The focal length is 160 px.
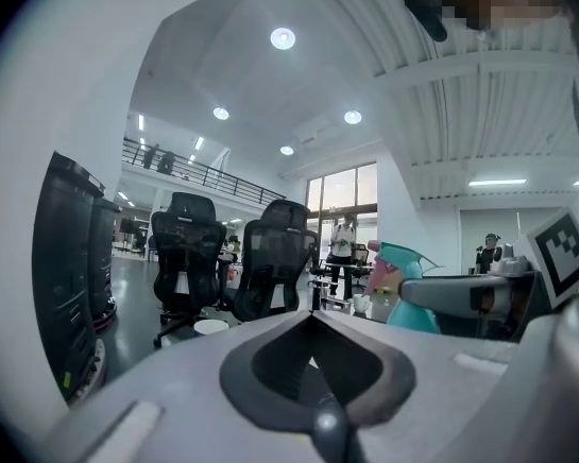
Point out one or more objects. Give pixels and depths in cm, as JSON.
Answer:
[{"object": "spray bottle", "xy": [410, 260], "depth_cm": 14.9}]

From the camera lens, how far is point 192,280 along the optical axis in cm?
102.8

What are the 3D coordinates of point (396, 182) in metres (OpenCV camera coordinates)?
(3.224, -1.523, 4.097)

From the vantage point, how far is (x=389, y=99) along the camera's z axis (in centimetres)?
122.4

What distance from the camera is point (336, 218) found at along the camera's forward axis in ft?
18.812

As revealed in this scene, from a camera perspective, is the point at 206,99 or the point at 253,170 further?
the point at 253,170

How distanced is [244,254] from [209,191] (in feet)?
16.974

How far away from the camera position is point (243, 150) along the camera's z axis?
6186 millimetres

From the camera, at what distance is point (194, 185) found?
16.047 ft

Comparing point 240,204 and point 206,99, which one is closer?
point 206,99

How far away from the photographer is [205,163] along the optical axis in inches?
232.35

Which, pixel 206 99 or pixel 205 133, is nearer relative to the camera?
pixel 206 99

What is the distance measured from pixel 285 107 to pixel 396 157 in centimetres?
379.7

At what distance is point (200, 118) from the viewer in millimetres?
4568

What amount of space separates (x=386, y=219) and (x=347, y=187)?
2008 mm

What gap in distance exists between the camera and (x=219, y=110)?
424.6cm

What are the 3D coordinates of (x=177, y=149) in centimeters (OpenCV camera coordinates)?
(-415.1, -296.7, 498.5)

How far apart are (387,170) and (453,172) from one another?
2.688 meters
